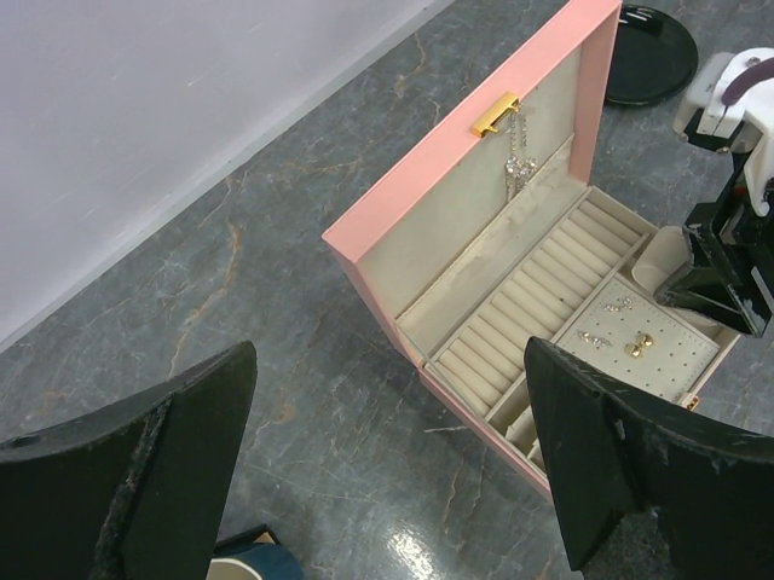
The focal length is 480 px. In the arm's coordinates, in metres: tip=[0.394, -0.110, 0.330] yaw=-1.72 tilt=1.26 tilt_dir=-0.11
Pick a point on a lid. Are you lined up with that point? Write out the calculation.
Lid: pixel (404, 248)
Spot straight below the gripper: (436, 435)
Offset right in the picture ≈ -0.008 m
Offset up in the picture ≈ 0.100 m
Picture right, in the arm's axes = (cos(yaw), sin(yaw)) = (cos(-1.72), sin(-1.72)) = (-0.149, -0.989)
Picture up, in the arm's axes = (-sin(yaw), cos(yaw)) = (0.989, -0.149)
Move = offset right · picture right + offset up · picture up = -0.008 · (-0.149, -0.989) + 0.100 · (0.989, -0.149) = (0.100, -0.007) m
New position = tip + move = (0.394, -0.110) + (0.100, -0.007) = (0.494, -0.117) m
Distance to move = √(0.100² + (-0.007)²) = 0.100 m
Lined up (within 0.02 m)? 0.100 ≥ 0.02, so no
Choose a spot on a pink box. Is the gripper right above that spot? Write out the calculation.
Pink box: pixel (466, 268)
Spot straight below the gripper: (436, 435)
Offset right in the picture ≈ 0.033 m
Offset up in the picture ≈ 0.115 m
Picture right, in the arm's axes = (cos(yaw), sin(yaw)) = (cos(-1.72), sin(-1.72)) = (-0.149, -0.989)
Picture up, in the arm's axes = (-sin(yaw), cos(yaw)) = (0.989, -0.149)
Move = offset right · picture right + offset up · picture up = 0.033 · (-0.149, -0.989) + 0.115 · (0.989, -0.149) = (0.109, -0.050) m
New position = tip + move = (0.394, -0.110) + (0.109, -0.050) = (0.503, -0.160) m
Distance to move = √(0.109² + (-0.050)²) = 0.120 m
Lined up (within 0.02 m)? 0.120 ≥ 0.02, so no
